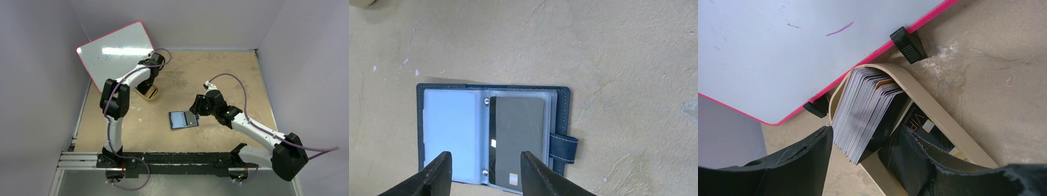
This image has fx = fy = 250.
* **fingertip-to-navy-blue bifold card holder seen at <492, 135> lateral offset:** right: 0.6 cm
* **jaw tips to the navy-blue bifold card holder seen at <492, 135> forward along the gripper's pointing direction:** 6.4 cm
